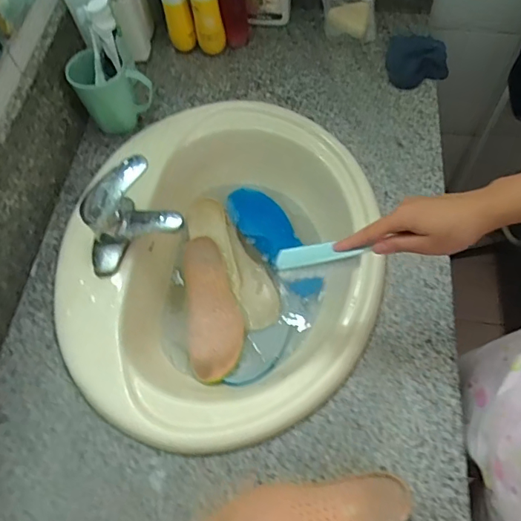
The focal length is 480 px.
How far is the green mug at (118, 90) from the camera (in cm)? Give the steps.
Endpoints: (71, 58), (135, 128)
Actual size: about 15.1 cm
Apparent size = sqrt((135 - 71)^2 + (128 - 58)^2) = 95 px
Distance from the camera = focal length * actual size / apparent size = 480 * 15.1 / 95 = 76.3 cm
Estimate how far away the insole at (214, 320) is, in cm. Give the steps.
Endpoints: (208, 237), (215, 383)
Actual size: about 22.6 cm
Apparent size = sqrt((215 - 208)^2 + (383 - 237)^2) = 146 px
Distance from the camera = focal length * actual size / apparent size = 480 * 22.6 / 146 = 74.3 cm
